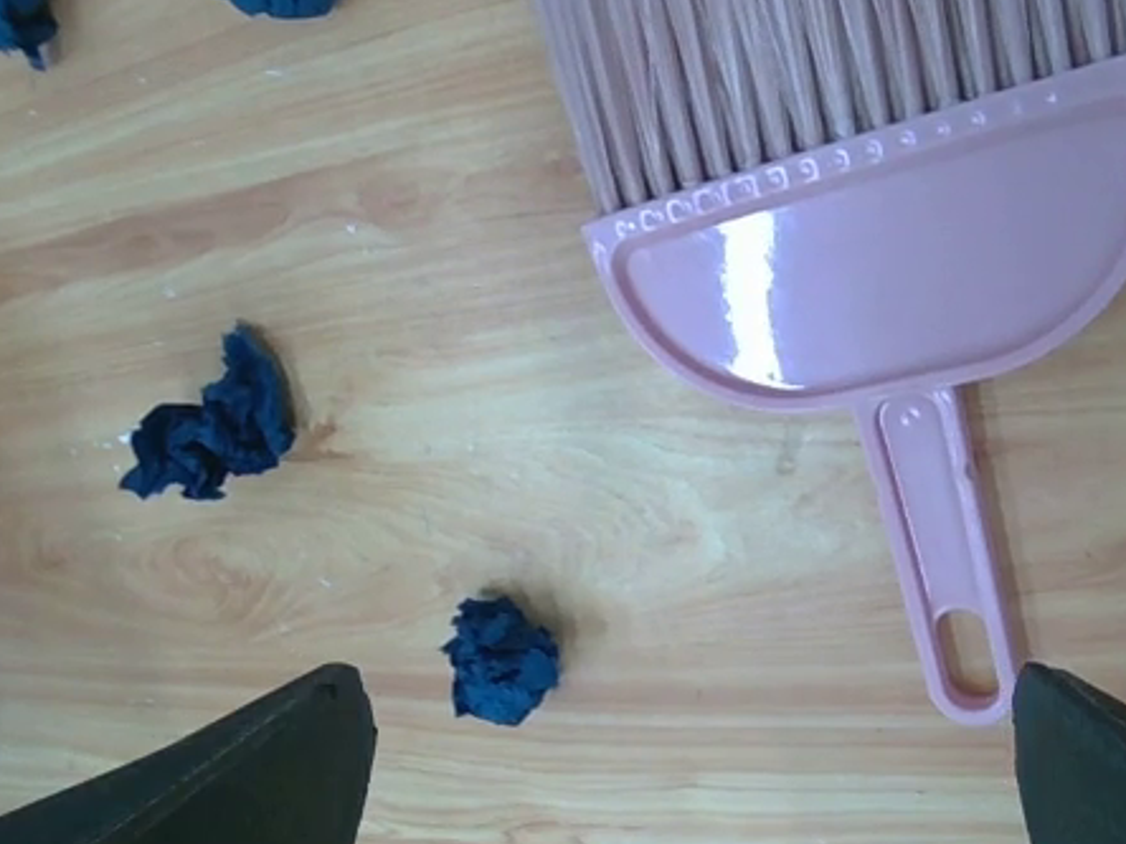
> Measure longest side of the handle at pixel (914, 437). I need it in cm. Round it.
Approximately 8 centimeters.
